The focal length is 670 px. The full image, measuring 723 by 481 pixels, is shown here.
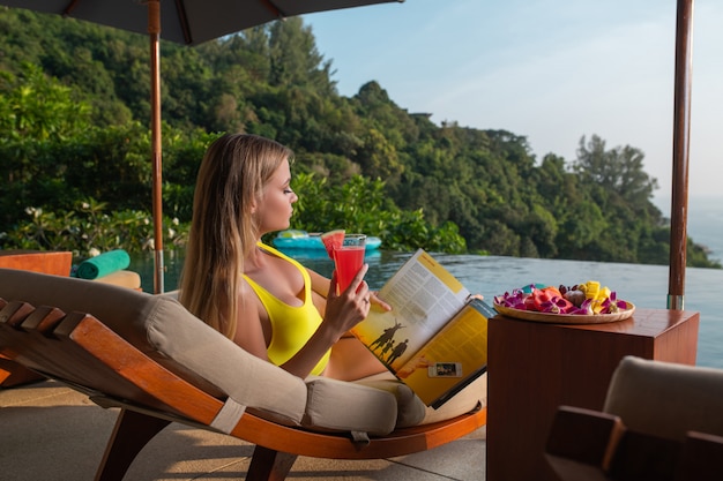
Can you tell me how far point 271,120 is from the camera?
18.5m

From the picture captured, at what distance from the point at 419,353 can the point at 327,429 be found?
33cm

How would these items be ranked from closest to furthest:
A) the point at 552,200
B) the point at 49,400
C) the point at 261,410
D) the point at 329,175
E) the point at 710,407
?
1. the point at 710,407
2. the point at 261,410
3. the point at 49,400
4. the point at 329,175
5. the point at 552,200

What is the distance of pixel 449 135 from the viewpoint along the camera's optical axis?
2098 cm

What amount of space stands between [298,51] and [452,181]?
29.9 feet

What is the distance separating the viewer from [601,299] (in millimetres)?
1532

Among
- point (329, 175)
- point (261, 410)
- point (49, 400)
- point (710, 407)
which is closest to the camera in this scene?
point (710, 407)

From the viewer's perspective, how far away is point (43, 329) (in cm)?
119

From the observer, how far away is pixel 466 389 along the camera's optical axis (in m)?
1.87

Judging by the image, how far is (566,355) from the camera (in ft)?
4.70

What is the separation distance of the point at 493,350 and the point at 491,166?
66.6 ft

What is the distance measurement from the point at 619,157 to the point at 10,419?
2568 centimetres

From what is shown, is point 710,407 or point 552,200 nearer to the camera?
point 710,407

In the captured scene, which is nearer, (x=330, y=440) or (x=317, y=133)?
(x=330, y=440)

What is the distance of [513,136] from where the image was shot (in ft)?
73.6

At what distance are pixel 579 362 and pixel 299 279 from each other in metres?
0.78

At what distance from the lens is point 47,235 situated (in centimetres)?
902

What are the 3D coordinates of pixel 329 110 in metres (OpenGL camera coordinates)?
(-0.91, 3.75, -19.34)

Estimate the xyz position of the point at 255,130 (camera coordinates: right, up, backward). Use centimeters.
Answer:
(-285, 296, -1817)

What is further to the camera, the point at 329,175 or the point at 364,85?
the point at 364,85

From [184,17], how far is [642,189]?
2277cm

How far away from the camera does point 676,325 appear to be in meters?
1.44

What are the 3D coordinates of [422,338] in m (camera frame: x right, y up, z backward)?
(0.16, -0.25, -1.75)
